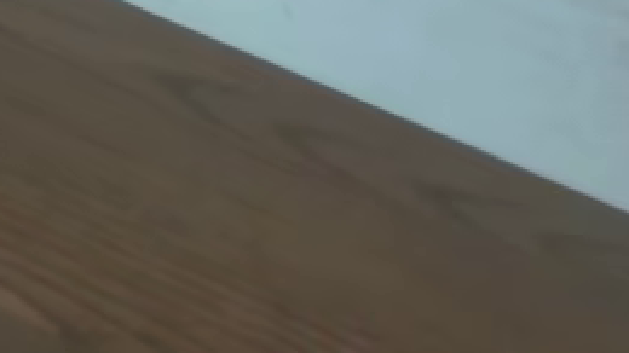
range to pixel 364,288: 43.6cm
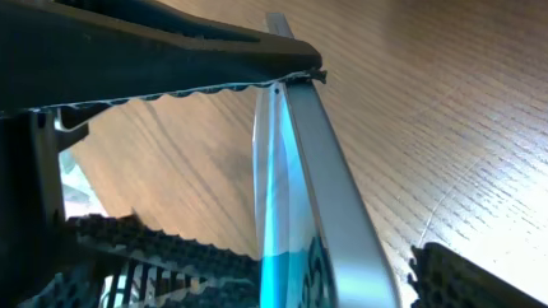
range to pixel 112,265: 13.6cm
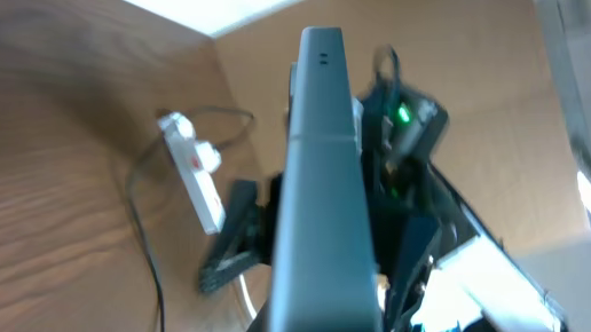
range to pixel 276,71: 101.3cm
